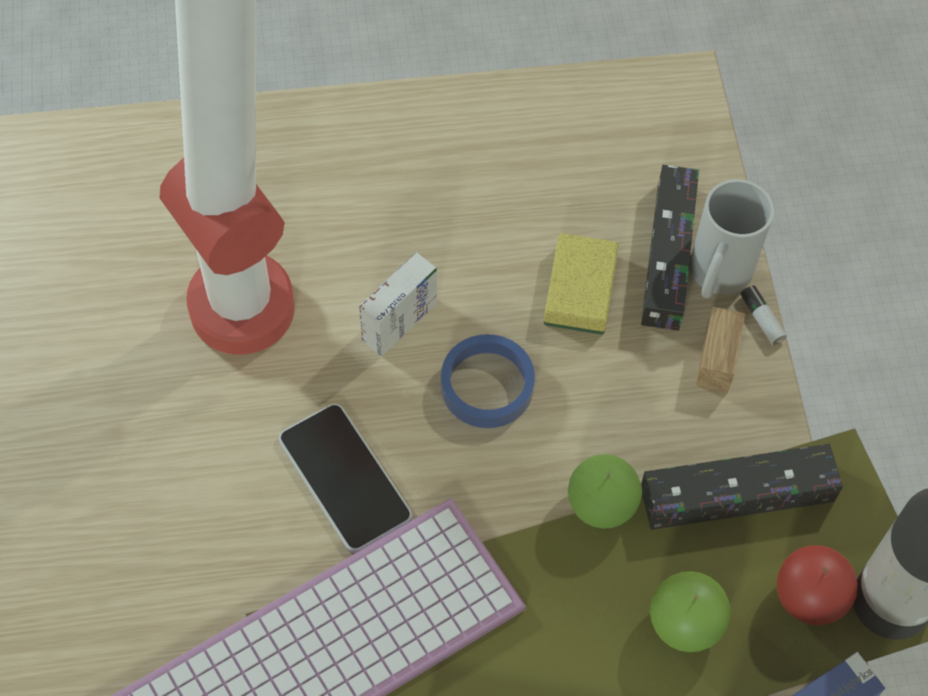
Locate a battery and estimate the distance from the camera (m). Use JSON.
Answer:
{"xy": [763, 315], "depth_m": 1.677}

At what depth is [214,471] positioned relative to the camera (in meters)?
1.60

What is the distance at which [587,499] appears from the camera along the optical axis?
1.53 meters

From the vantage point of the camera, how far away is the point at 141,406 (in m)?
1.64

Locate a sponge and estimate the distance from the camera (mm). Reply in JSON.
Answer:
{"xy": [581, 284], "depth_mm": 1677}

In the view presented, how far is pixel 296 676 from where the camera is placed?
4.886 ft

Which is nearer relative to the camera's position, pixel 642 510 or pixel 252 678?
pixel 252 678

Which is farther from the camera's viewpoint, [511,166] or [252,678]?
[511,166]

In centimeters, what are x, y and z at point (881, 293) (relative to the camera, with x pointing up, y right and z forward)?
(8.6, 65.9, 257.7)

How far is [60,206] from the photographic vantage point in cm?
174.5

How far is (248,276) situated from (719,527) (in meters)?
0.52

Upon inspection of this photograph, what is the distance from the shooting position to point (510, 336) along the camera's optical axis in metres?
1.68

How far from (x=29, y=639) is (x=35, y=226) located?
0.46m

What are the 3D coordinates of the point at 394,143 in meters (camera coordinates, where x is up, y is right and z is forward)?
(0.224, -0.076, 1.791)

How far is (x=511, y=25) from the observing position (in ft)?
9.25

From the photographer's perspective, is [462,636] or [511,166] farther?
[511,166]

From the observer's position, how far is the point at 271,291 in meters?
1.66

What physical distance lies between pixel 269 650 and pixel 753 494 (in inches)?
18.86

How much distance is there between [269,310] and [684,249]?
43.1cm
